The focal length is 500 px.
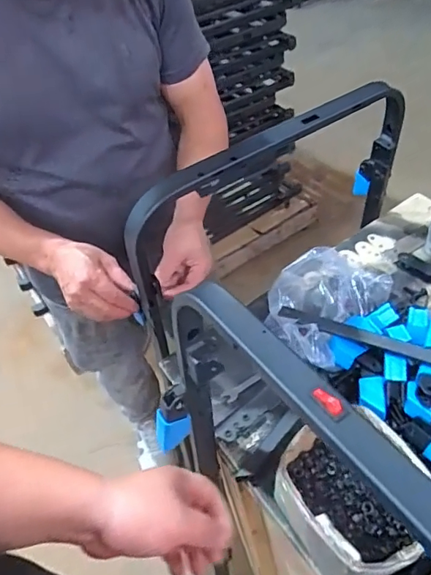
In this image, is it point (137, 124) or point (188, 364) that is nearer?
point (188, 364)

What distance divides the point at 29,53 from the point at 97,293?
33.6cm

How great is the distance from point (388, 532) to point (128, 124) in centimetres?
64.0

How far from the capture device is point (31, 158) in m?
0.737

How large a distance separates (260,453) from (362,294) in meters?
0.315

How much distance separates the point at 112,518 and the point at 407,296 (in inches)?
23.31

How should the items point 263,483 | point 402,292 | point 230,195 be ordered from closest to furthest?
point 263,483, point 402,292, point 230,195

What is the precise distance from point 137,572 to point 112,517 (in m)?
1.035

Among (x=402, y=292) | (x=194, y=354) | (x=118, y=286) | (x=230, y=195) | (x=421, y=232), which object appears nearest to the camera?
(x=194, y=354)

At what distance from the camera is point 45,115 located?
69.2 centimetres

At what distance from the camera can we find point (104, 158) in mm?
763

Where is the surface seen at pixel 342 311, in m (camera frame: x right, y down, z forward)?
(0.208, 0.038, 0.806)

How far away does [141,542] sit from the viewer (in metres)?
0.439

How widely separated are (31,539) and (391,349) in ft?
1.596

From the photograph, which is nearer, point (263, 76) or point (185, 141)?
point (185, 141)

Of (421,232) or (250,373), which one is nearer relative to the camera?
(250,373)

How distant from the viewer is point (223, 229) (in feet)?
6.798

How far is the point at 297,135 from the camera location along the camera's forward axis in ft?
2.188

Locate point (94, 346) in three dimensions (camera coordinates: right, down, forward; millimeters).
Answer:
(-244, 115, 1047)

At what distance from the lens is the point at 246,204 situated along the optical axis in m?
2.092

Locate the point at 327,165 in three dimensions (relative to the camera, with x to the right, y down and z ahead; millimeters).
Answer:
(609, -665, 2614)

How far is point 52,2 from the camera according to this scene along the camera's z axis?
65.0 cm

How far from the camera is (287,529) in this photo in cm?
61.8
